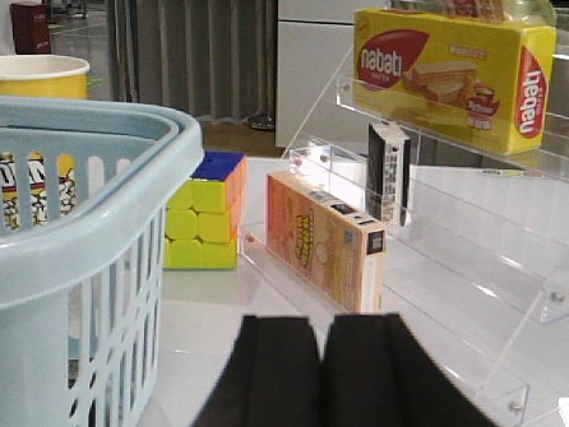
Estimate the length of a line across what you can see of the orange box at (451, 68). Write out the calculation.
Physical span ~ 9.0 cm
Edge pixels: (445, 134), (456, 18)
Span in pixels = sqrt((456 - 445)**2 + (134 - 18)**2) = 117 px
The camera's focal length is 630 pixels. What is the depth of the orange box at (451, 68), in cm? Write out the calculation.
Distance = focal length * physical span / span in pixels = 630 * 9.0 / 117 = 48.5 cm
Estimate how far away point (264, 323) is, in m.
0.109
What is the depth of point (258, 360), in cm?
9.8
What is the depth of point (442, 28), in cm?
49.1
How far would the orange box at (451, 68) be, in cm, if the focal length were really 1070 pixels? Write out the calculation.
Distance = focal length * physical span / span in pixels = 1070 * 9.0 / 117 = 82.3 cm
